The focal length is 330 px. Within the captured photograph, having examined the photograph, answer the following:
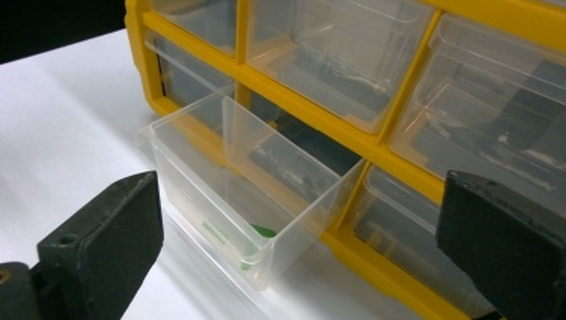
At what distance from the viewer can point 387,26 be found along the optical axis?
0.542 ft

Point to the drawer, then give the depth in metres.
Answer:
[250, 191], 0.315 metres

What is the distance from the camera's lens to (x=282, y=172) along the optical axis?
252mm

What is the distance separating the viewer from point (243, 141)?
0.876 feet

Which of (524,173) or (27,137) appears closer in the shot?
(524,173)

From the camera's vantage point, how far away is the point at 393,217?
0.231 metres

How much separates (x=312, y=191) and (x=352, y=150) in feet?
0.134

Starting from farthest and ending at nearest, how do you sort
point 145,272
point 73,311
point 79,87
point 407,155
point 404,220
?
point 79,87 → point 404,220 → point 407,155 → point 145,272 → point 73,311

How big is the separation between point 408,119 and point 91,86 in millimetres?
386

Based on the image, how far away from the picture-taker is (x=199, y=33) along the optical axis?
266 millimetres

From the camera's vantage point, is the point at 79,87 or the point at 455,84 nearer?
the point at 455,84

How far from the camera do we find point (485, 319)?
0.726 feet

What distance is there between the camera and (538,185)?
6.25 inches

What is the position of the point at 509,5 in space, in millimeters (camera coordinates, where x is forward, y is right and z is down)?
(128, 87, -59)

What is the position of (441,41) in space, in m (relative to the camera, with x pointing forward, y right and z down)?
(0.150, 0.071, -0.053)

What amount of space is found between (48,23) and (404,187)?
0.561 m

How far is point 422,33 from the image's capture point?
156mm

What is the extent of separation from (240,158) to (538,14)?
21.5cm
